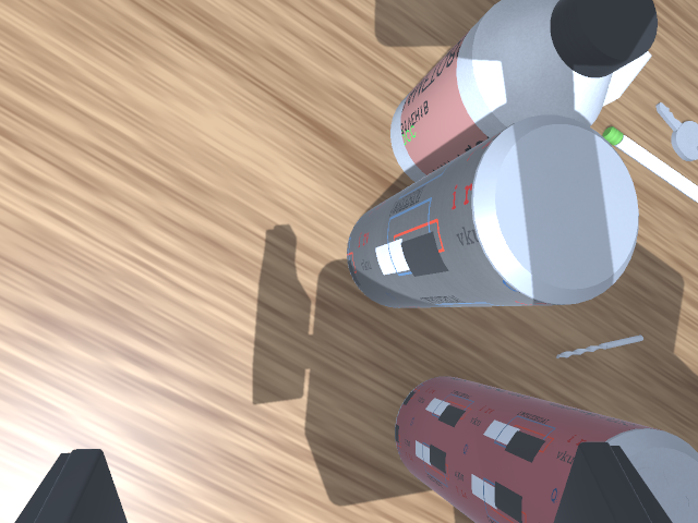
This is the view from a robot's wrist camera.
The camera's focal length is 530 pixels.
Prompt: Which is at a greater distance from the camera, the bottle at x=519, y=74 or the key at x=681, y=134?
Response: The key sits farther back.

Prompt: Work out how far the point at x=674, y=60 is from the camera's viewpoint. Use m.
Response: I'd estimate 0.333m.

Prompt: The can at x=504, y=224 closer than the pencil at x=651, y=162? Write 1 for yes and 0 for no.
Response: 1

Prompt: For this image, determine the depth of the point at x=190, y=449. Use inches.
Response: The depth is 9.3in.

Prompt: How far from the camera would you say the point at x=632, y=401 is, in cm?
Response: The point at x=632, y=401 sits about 30.2cm away.

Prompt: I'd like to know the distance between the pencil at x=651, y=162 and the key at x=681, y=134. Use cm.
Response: They're about 3.4cm apart.

